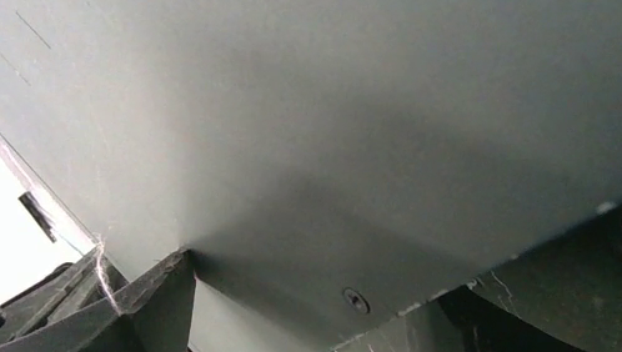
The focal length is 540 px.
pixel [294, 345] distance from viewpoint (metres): 0.141
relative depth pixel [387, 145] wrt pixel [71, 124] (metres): -0.088
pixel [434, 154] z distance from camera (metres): 0.061
